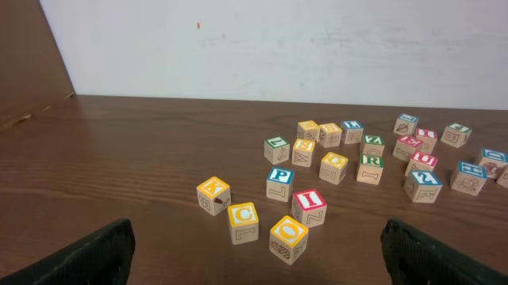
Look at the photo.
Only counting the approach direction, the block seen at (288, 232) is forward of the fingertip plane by 12.2 cm.
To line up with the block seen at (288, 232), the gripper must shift right.
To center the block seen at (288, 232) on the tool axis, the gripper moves 3.3 cm right and 12.2 cm down.
